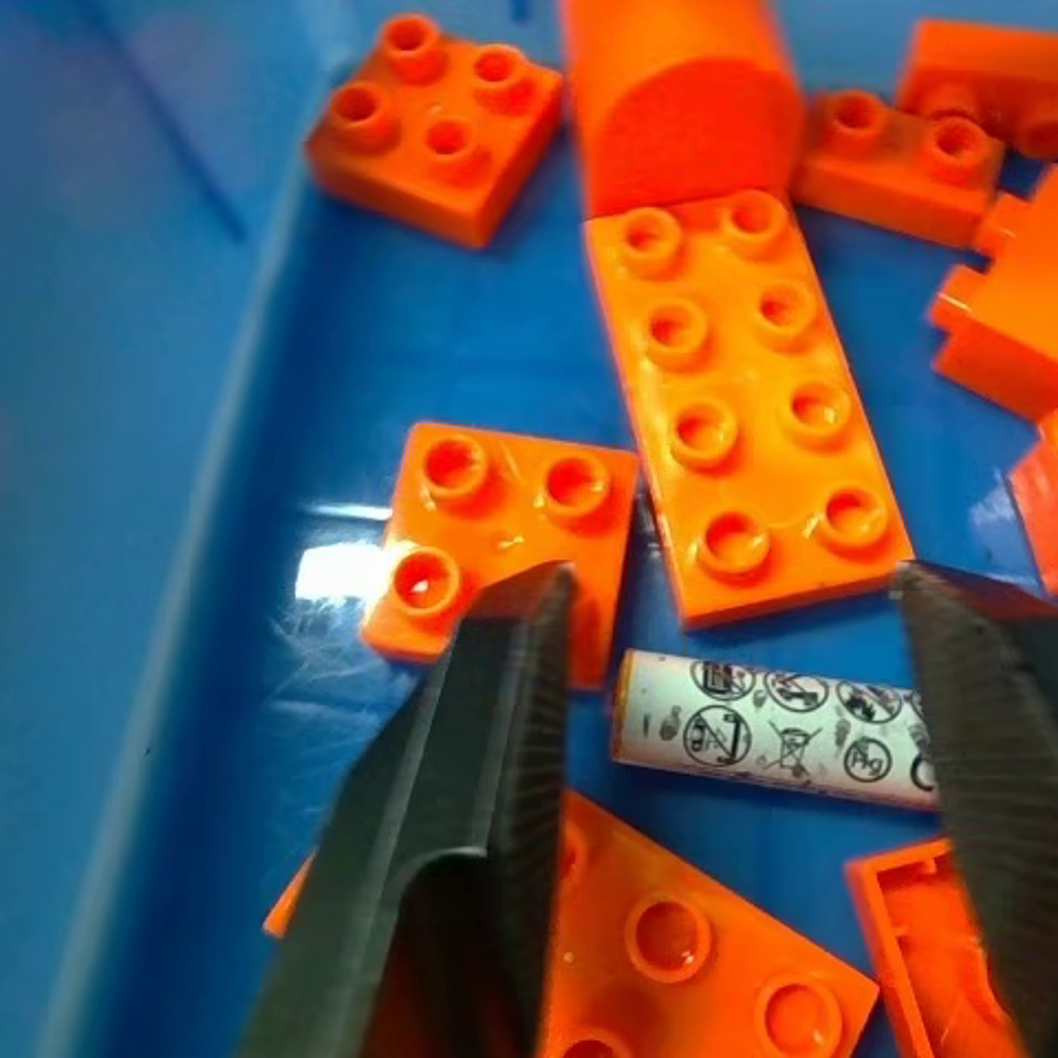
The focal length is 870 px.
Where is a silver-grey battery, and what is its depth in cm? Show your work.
Pixel: (704, 717)
Edge pixels: (770, 784), (787, 673)
Size in the image = √((787 − 770)² + (784 − 673)²) = 112 px
True size ≈ 1.4 cm
Depth = focal length × true size ÷ size in the image = 870 × 1.4 ÷ 112 = 10.9 cm
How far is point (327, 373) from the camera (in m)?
0.131
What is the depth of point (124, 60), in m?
0.105
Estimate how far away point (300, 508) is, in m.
0.123
